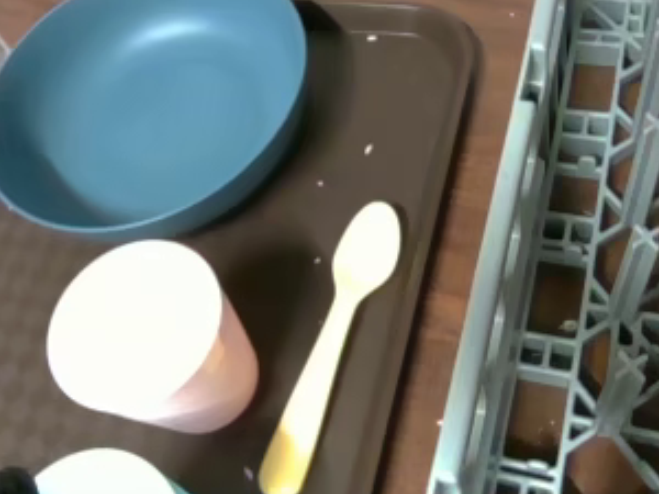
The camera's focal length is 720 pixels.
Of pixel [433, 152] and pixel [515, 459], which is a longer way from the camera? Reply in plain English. Of pixel [433, 152] and pixel [515, 459], the one with the larger depth is pixel [433, 152].
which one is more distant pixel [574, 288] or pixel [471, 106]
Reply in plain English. Ranking pixel [574, 288] and pixel [471, 106] by depth, the farther comes out as pixel [471, 106].
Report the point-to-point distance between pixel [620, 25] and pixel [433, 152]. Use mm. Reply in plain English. The 3D distance between pixel [620, 25] and pixel [433, 152] comes to 136 millimeters.
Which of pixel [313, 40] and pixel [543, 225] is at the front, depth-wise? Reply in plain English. Checking pixel [313, 40] against pixel [543, 225], the one with less depth is pixel [543, 225].
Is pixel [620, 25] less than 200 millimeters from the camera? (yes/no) No
